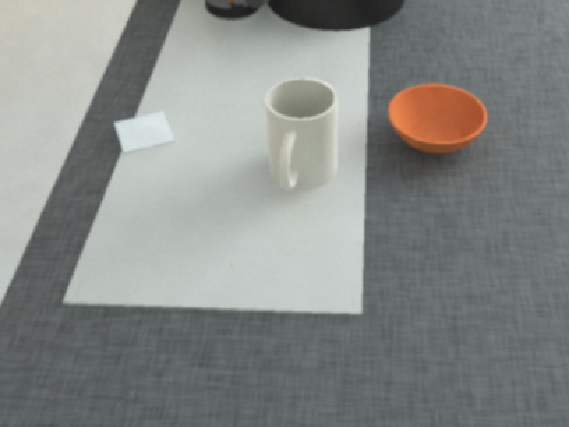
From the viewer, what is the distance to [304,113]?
0.821 metres

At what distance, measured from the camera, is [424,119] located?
2.878 feet

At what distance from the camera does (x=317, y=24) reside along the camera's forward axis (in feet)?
3.328

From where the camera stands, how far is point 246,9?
103.3 centimetres

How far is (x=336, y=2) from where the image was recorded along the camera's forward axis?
985 millimetres

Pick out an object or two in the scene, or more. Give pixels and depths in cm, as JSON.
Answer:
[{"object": "tile", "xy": [144, 133], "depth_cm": 87.6}, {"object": "mug", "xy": [301, 134], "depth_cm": 75.6}, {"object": "bowl", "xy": [437, 117], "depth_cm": 87.7}]

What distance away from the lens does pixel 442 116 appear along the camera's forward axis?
0.876 metres

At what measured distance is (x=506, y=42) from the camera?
0.990m
